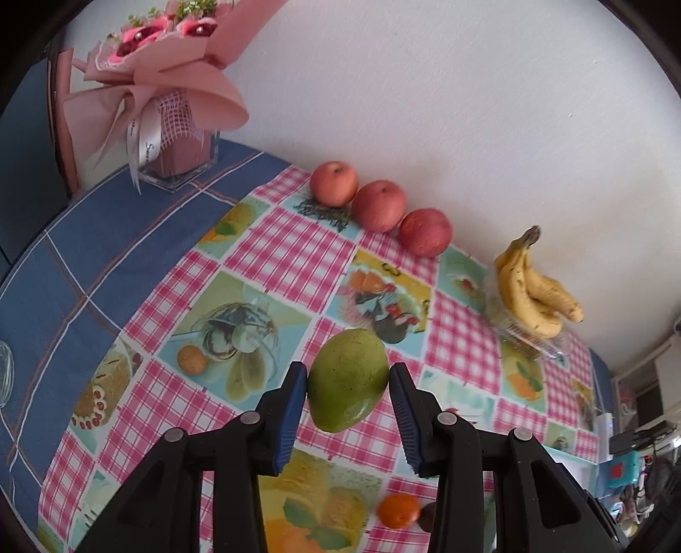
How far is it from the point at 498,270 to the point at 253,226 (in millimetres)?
339

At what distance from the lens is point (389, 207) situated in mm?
336

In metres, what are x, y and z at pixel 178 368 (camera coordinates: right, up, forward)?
(-0.148, -0.061, 0.193)

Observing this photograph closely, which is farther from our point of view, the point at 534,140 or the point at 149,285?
the point at 534,140

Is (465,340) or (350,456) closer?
(350,456)

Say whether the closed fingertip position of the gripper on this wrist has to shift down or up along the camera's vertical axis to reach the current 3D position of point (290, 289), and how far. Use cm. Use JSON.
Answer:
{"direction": "up", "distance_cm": 4.6}

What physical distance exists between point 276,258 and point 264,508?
25.4cm

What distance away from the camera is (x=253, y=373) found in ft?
0.71

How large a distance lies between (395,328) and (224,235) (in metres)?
0.23

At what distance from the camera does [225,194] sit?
32.6cm

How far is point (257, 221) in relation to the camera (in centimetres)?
30.8

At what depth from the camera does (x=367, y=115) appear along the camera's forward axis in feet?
1.08

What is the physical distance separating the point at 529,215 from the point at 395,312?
11.71 inches

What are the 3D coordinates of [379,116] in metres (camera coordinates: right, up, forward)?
(0.052, 0.279, 0.325)

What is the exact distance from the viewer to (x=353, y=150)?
0.38 metres

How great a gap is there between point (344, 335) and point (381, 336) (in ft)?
0.53

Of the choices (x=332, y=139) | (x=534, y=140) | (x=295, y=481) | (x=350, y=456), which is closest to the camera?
(x=295, y=481)

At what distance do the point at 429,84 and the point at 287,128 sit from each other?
9.74 inches

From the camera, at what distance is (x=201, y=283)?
0.24 m

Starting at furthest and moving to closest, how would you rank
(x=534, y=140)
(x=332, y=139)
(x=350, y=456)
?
(x=332, y=139) > (x=534, y=140) > (x=350, y=456)

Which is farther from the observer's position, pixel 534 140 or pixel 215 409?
pixel 534 140

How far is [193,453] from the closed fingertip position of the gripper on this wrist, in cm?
8.6

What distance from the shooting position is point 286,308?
26.0cm

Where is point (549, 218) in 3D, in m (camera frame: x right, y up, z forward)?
(0.345, 0.138, 0.325)

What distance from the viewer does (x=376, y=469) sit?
0.20 m

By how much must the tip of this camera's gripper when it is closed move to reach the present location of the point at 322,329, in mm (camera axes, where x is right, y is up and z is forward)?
(-22, 5, 130)

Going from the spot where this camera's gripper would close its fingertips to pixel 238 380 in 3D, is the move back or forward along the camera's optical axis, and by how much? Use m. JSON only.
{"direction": "forward", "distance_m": 0.077}
